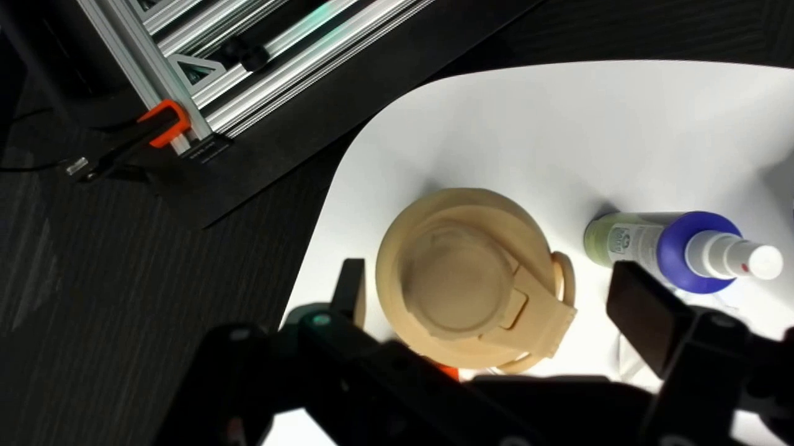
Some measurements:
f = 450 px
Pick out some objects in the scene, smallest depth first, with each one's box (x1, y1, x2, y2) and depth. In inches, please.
spray bottle: [584, 211, 783, 294], 10.2 in
orange black clamp: [65, 99, 190, 183], 14.9 in
orange object: [137, 99, 191, 148], 15.1 in

